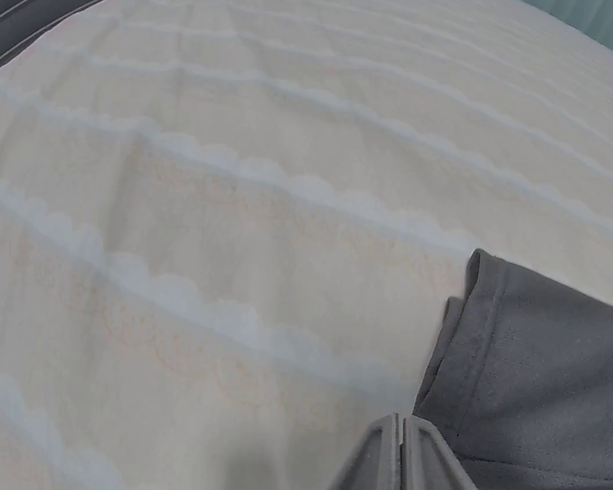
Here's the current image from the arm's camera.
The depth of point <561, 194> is 16.3 cm.
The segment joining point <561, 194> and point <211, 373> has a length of 23.6 cm.
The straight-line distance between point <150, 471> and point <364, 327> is 9.9 cm.
